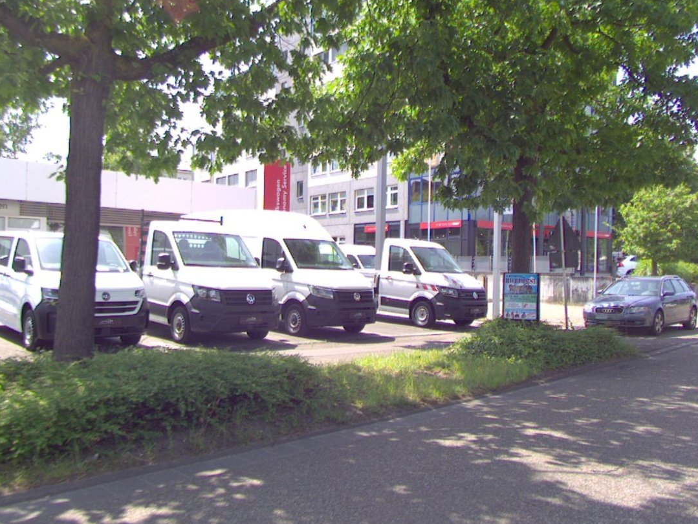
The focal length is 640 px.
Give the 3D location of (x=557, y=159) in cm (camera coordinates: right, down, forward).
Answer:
(433, -206, 1407)

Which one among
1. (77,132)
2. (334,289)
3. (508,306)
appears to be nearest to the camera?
(77,132)

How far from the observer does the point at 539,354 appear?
10674mm

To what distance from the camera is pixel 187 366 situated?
19.9 feet

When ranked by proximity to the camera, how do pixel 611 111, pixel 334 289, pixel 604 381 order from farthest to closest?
pixel 611 111
pixel 334 289
pixel 604 381

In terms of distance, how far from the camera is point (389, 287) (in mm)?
18064

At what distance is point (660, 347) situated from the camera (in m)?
13.7

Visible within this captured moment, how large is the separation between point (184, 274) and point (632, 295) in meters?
11.5

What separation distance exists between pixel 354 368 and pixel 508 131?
4.57 meters

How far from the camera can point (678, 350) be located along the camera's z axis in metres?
13.4

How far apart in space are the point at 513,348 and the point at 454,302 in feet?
19.4

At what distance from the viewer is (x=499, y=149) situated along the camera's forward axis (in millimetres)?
10920

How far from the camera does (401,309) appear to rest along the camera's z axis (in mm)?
17789

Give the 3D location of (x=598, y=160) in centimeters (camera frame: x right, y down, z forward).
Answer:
(584, -229, 1592)

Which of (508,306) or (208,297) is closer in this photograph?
(208,297)

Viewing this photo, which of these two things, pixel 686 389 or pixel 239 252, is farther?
pixel 239 252

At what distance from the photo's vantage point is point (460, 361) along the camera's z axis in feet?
33.4

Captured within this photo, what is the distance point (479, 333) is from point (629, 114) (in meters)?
7.12

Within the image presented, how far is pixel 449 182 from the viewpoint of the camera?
37.9 ft

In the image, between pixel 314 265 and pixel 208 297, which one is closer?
pixel 208 297

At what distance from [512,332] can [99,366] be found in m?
7.57

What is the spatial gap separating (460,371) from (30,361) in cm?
584

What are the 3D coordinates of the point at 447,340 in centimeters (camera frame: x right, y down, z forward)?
(210, 164, 1424)
